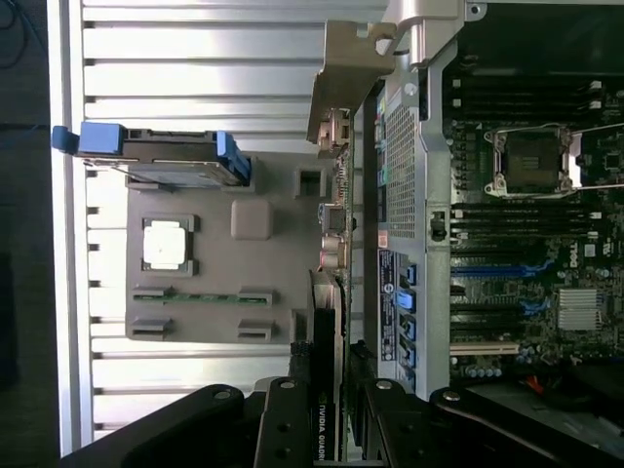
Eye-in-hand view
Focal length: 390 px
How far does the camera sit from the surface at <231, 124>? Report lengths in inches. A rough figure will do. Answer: 17 inches
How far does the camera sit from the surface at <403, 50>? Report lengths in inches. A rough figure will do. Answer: 12 inches
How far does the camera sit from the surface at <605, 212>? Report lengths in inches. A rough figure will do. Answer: 16 inches
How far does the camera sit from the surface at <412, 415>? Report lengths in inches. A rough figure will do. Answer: 4 inches
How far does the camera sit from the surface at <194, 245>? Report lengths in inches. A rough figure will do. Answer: 16 inches
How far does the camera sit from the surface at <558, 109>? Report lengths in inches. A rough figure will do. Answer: 16 inches
